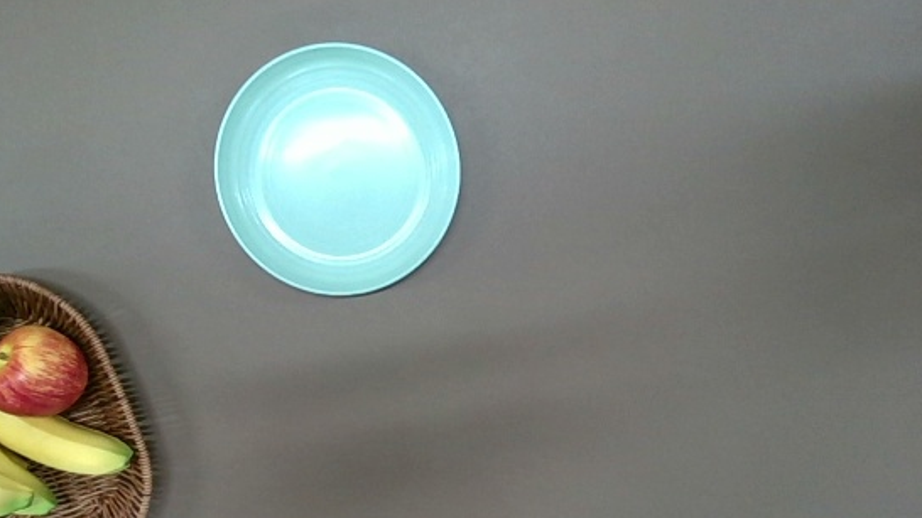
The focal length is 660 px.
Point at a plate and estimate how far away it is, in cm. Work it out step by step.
Position in the image: (335, 152)
Edge pixels: (337, 43), (337, 294)
Apparent size = 294 - 43 = 251 px
Actual size ≈ 19.8 cm
Distance from the camera = focal length * actual size / apparent size = 660 * 19.8 / 251 = 52.1 cm
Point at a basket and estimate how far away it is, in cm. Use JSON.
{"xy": [98, 515], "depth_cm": 59.8}
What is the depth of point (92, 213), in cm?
55.2
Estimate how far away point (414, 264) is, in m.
0.54
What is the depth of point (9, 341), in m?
0.52
